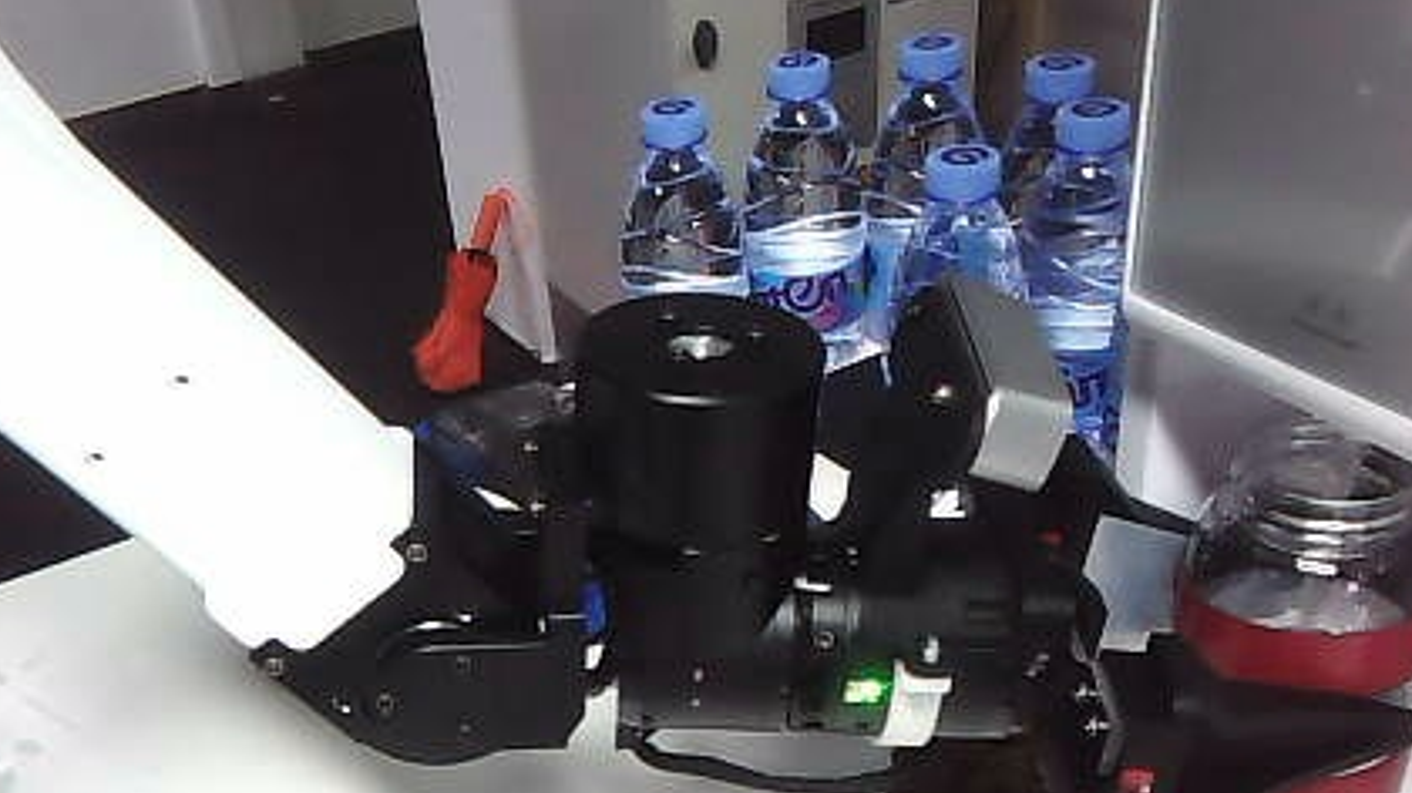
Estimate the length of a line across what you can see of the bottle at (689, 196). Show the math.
Real size ≈ 5.0 cm
Edges: (630, 196), (727, 196)
Size in the image = 727 - 630 = 97 px
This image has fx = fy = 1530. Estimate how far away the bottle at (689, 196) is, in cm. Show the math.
Distance = focal length · real size / size in the image = 1530 · 5.0 / 97 = 78.9 cm
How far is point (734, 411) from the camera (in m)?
0.356
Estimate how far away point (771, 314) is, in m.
0.383
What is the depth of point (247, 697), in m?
0.680
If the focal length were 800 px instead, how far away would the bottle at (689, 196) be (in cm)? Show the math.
Distance = focal length · real size / size in the image = 800 · 5.0 / 97 = 41.2 cm
